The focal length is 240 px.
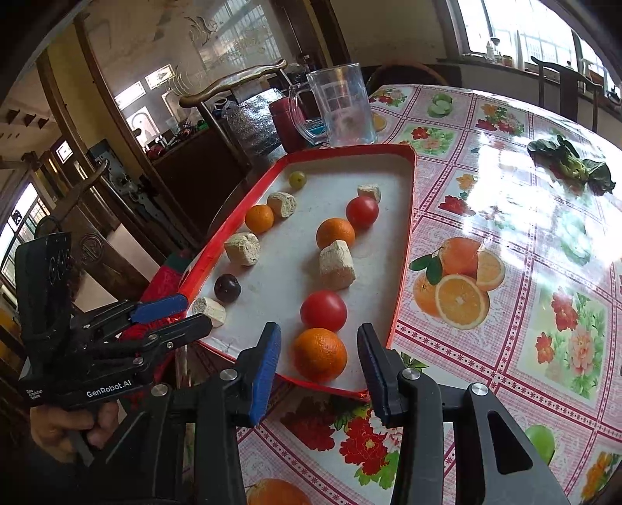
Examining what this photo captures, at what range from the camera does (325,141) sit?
14.06 inches

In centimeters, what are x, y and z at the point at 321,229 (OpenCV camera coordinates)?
(0.4, -3.4, 21.3)

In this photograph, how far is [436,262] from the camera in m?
0.186

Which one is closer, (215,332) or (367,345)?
(367,345)

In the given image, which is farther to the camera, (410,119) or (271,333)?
(410,119)

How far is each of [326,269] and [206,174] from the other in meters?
1.138

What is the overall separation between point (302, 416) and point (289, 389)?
0.023 m

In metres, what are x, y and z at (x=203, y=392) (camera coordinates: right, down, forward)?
(-0.038, 0.042, 0.065)

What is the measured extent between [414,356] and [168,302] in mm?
210

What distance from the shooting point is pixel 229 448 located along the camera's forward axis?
47 millimetres

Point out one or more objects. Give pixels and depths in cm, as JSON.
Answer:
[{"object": "flowered tablecloth", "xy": [509, 270], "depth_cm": 15.6}]

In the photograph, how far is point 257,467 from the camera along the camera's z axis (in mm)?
121

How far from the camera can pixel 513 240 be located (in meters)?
0.170

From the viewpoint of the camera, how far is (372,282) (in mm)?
192

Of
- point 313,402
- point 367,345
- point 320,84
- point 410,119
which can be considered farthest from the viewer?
point 410,119

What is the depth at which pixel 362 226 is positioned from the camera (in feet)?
0.738

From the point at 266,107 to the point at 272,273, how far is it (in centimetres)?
67.4

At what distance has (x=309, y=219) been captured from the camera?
0.886 ft
